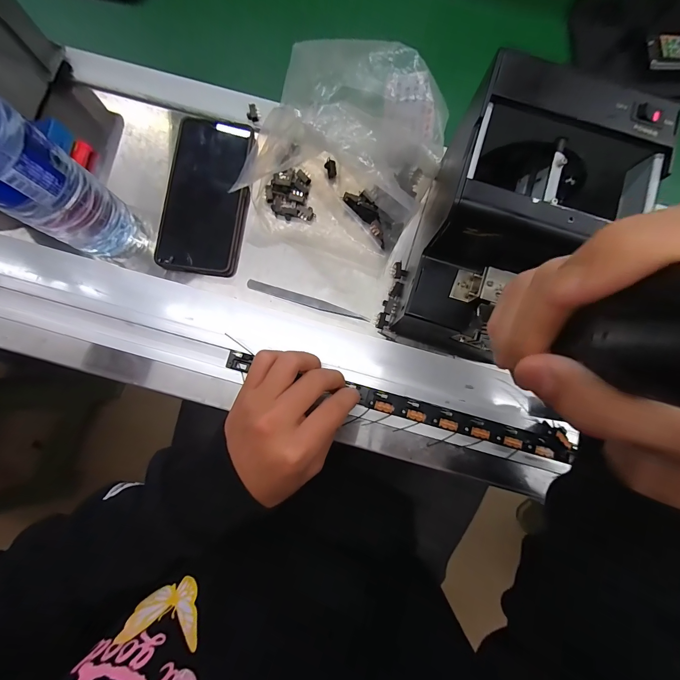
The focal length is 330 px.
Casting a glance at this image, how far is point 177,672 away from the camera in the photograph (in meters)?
0.189

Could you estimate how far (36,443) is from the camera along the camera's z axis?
106.6 centimetres

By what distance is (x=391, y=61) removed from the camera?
0.284 meters

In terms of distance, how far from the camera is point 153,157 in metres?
0.360

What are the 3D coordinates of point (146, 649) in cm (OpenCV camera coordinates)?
(-11.2, 17.9, 18.9)

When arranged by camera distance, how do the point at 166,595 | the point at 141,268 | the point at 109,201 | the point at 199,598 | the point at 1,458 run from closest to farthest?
the point at 166,595 < the point at 199,598 < the point at 109,201 < the point at 141,268 < the point at 1,458

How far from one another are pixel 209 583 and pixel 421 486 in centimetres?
27.0

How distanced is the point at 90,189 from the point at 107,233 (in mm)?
48

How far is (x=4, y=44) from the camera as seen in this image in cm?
31.1

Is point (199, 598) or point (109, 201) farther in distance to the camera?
point (109, 201)

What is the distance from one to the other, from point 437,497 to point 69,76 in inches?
25.95

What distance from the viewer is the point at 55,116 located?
375 mm

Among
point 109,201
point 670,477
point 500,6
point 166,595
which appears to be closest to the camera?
point 670,477

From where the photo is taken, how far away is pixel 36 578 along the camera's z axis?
229 millimetres

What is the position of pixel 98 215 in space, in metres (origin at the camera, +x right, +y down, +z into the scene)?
(-0.226, -0.116, 0.306)

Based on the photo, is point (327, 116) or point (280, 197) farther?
point (280, 197)

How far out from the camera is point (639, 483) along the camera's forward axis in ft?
0.576

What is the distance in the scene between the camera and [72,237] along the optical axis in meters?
0.307

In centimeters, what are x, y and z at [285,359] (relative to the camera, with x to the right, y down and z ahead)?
(-4.1, 1.4, 24.7)

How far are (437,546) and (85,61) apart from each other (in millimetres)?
704

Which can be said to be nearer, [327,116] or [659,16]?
[327,116]

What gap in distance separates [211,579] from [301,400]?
0.156 m

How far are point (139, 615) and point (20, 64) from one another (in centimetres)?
50.3
